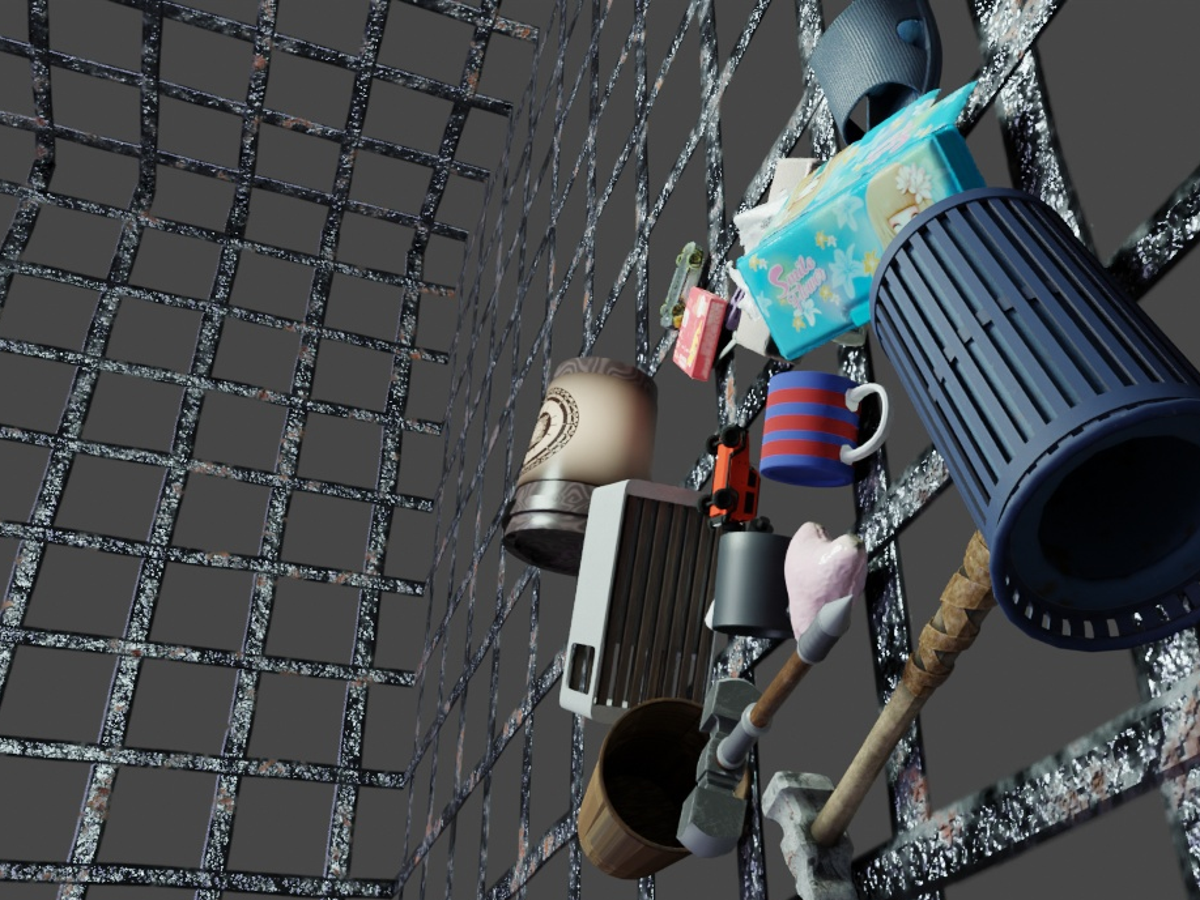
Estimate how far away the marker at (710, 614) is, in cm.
109.8
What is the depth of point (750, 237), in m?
1.07
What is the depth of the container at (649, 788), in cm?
107.3
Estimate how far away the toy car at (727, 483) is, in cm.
112.8
